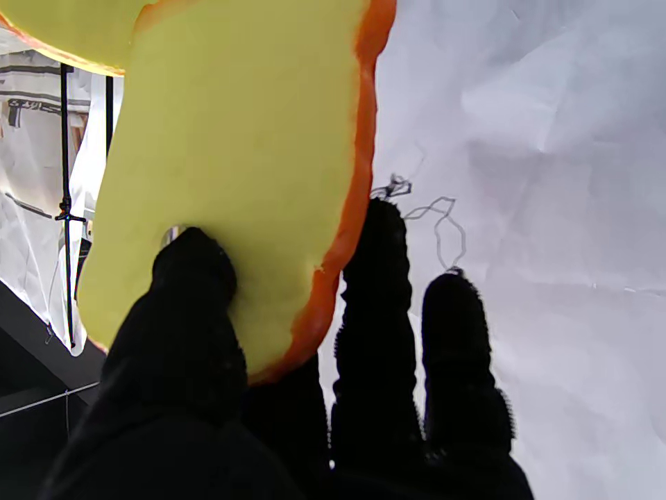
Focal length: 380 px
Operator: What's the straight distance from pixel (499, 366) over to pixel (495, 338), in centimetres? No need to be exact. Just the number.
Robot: 4
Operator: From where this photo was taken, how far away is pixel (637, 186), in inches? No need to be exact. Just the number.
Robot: 22
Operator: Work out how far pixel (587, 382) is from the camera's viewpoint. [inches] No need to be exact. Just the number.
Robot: 21
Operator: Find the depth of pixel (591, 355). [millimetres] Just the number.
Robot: 548
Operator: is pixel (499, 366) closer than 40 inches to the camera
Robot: yes
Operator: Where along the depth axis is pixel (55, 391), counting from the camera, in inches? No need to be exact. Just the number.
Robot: 104
